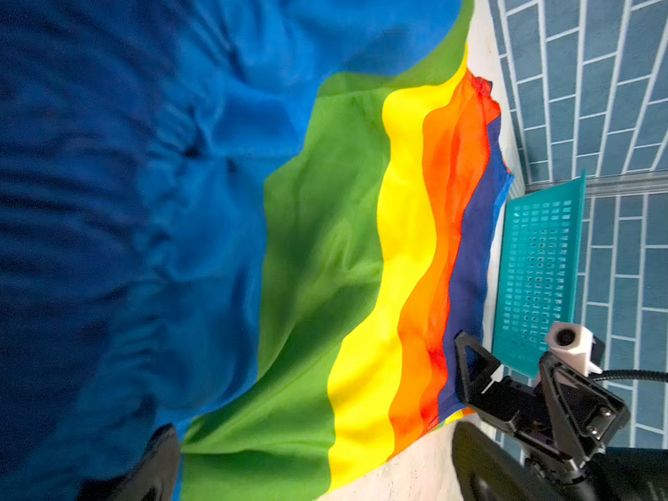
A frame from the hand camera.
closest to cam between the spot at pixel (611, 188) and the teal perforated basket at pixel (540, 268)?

The teal perforated basket at pixel (540, 268)

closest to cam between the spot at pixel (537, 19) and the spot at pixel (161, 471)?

The spot at pixel (161, 471)

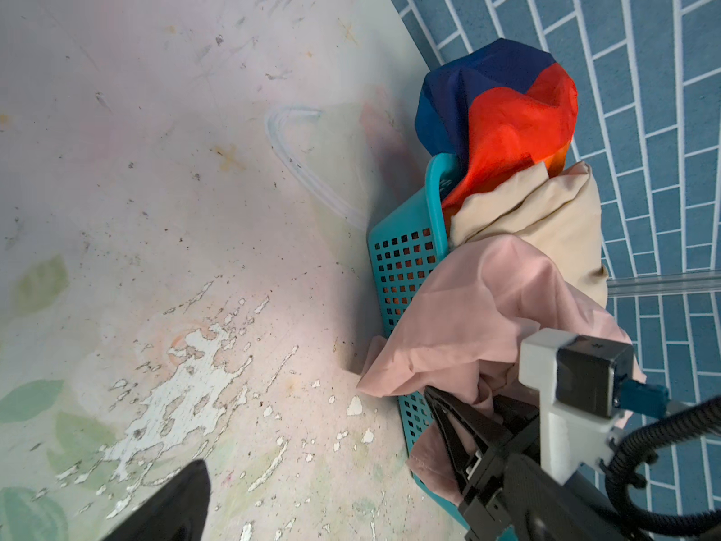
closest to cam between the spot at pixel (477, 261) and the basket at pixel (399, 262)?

The spot at pixel (477, 261)

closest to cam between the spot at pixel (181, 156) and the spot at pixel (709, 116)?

The spot at pixel (181, 156)

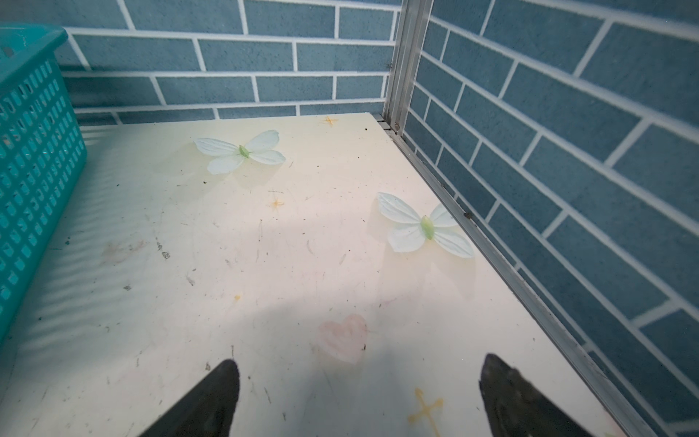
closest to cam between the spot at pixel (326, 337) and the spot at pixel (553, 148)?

The spot at pixel (326, 337)

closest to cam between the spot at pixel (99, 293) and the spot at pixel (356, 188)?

The spot at pixel (99, 293)

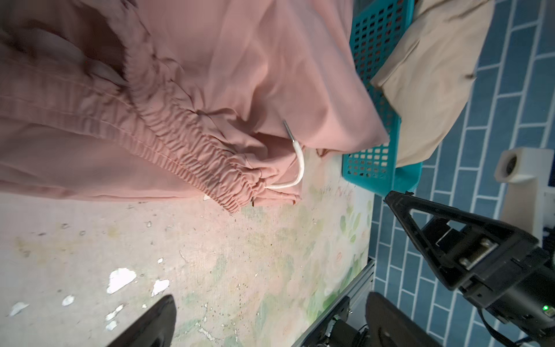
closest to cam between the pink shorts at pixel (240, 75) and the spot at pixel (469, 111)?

The pink shorts at pixel (240, 75)

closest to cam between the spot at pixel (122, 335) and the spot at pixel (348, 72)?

The spot at pixel (122, 335)

